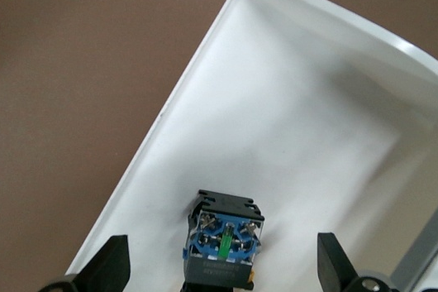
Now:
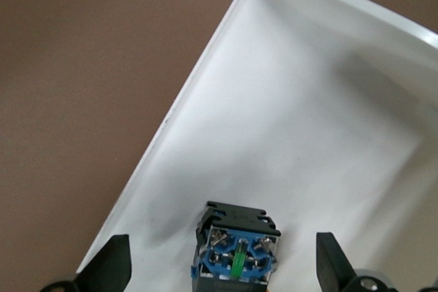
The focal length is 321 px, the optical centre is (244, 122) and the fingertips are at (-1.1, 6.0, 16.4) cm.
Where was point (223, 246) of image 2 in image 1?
[211, 229]
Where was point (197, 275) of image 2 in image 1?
[188, 255]
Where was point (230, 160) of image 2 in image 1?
[221, 152]
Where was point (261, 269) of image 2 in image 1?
[246, 251]
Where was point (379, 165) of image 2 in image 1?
[362, 159]
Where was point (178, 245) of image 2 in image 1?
[172, 228]
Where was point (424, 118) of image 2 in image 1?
[406, 118]
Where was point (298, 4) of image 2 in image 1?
[286, 11]
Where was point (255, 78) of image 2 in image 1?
[246, 78]
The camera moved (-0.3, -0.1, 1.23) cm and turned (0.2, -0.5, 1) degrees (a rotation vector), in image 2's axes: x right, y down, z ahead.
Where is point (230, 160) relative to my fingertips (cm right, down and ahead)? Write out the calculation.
Same point in image 1: (221, 152)
Lens distortion: small
Corrected for the turn = (221, 152) rotated by (-0.2, 0.5, -1) degrees = (224, 153)
Parallax in y = 153 − 160 = -7 px, too small to triangulate
Depth ≈ 16.6 cm
Right of the camera = (x − centre x) × depth ÷ focal length = (230 − 244) × 16.6 ÷ 321 = -0.7 cm
Down from the camera = (y − centre y) × depth ÷ focal length = (160 − 122) × 16.6 ÷ 321 = 2.0 cm
Offset = (right, down, depth) − fingertips = (-0.7, 2.0, 16.6) − (-1.1, 6.0, 16.4) = (0.4, -4.0, 0.2) cm
Between the fingers? no
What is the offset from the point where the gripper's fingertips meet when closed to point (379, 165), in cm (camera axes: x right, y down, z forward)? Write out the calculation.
Same point in image 1: (362, 159)
Lens distortion: small
Corrected for the turn = (362, 159) rotated by (-0.2, 0.5, -1) degrees = (366, 158)
Parallax in x = 366 − 379 = -13 px
Pixels from centre = 366 − 244 = 122 px
Depth = (focal length × move right − pixels from centre × move ahead) ÷ parallax = (321 × (-0.3) − 122 × 1.23) ÷ (-13) = (-96.3 − 150.06) ÷ (-13) = -246.36 ÷ (-13) = 19.0 cm
Right of the camera = (x − centre x) × depth ÷ focal length = (379 − 244) × 19.0 ÷ 321 = 8.0 cm
Down from the camera = (y − centre y) × depth ÷ focal length = (165 − 122) × 19.0 ÷ 321 = 2.5 cm
Offset = (right, down, depth) − fingertips = (8.0, 2.5, 19.0) − (-1.1, 6.0, 16.4) = (9.1, -3.5, 2.6) cm
Between the fingers? no
